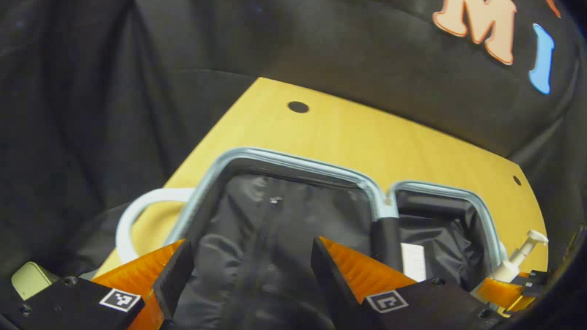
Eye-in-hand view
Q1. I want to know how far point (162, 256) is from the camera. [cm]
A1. 10.8

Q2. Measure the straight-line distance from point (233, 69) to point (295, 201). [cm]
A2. 50.0

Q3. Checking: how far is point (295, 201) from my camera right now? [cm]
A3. 29.3

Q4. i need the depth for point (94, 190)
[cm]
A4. 54.0

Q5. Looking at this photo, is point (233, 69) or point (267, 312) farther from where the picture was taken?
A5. point (233, 69)

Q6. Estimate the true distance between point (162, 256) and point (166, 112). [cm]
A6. 70.8

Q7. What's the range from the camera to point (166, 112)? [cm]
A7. 67.1

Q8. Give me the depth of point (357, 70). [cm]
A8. 55.8

